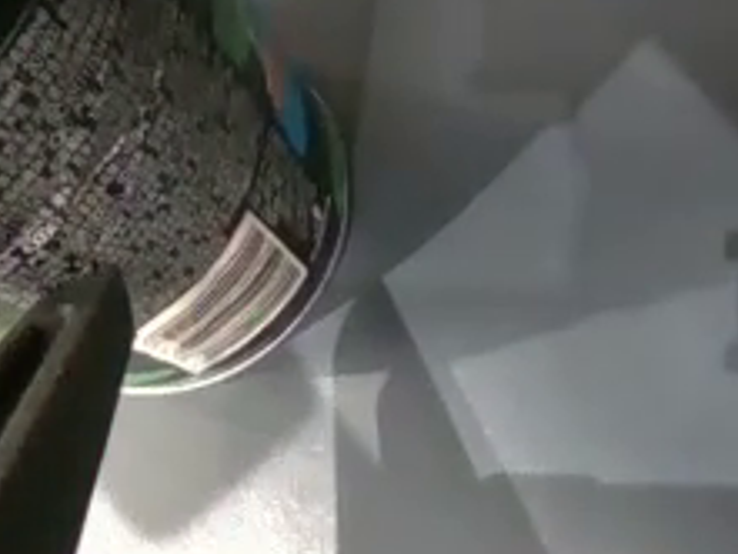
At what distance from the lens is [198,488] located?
0.659 feet

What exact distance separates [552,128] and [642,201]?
22mm

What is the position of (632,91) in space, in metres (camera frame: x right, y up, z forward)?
(0.051, 0.035, 0.206)

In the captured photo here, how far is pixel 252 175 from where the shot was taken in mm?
164

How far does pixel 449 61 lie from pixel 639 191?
4.5 centimetres

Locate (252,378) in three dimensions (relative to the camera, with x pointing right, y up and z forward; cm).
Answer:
(-2.1, -1.9, 20.5)

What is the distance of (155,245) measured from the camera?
0.475 ft

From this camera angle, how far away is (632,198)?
0.201m

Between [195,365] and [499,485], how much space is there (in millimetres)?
57

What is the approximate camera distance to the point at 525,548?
0.187 meters

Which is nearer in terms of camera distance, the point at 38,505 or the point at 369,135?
the point at 38,505

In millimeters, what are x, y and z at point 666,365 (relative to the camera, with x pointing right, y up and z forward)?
(53, -16, 191)

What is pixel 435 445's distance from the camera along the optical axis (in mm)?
195

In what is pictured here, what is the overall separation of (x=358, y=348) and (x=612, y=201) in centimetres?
5.4

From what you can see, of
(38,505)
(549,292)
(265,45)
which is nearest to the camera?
(38,505)

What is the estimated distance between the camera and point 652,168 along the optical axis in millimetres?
202

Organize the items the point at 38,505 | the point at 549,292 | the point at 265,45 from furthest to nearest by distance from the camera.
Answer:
the point at 549,292 → the point at 265,45 → the point at 38,505

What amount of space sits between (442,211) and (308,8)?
5.1 cm

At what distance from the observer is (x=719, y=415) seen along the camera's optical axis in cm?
18.7

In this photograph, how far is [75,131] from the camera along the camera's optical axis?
4.69 inches

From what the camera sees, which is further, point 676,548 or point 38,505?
point 676,548

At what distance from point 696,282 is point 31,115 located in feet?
0.409
